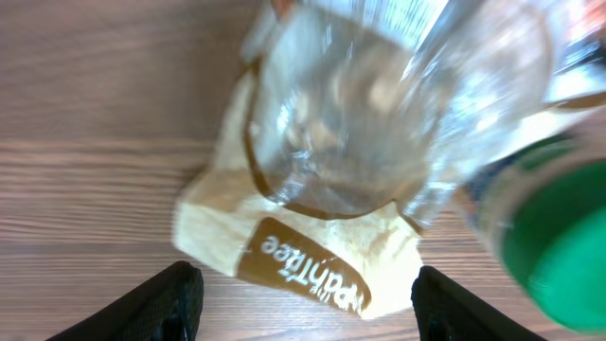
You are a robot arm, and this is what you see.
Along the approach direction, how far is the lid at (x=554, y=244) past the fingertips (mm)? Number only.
10

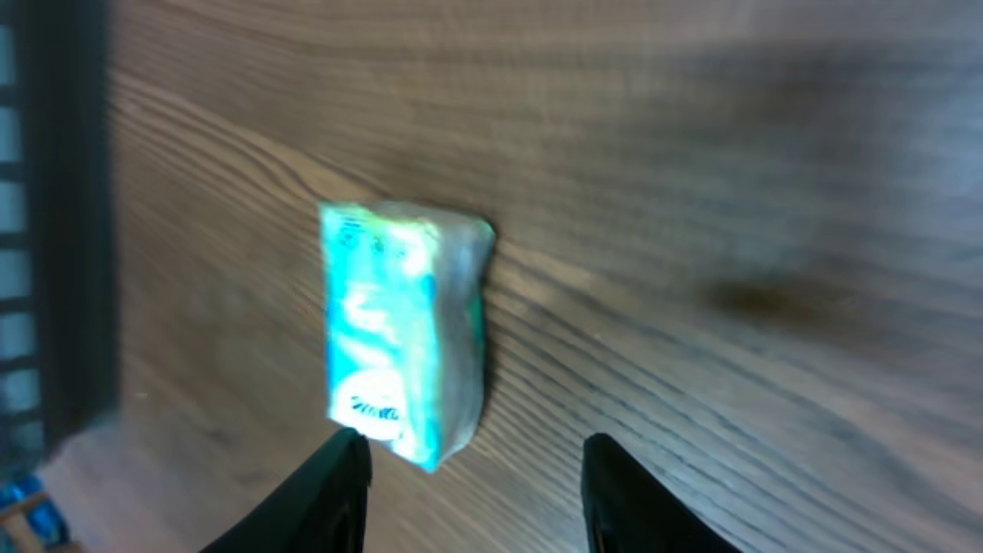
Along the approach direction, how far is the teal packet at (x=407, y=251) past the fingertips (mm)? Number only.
53

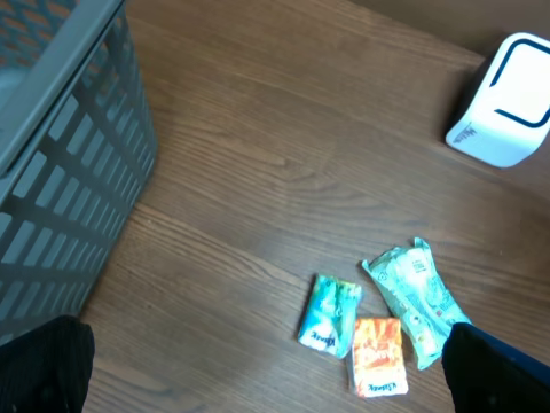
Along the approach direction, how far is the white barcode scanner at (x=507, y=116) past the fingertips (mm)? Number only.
342

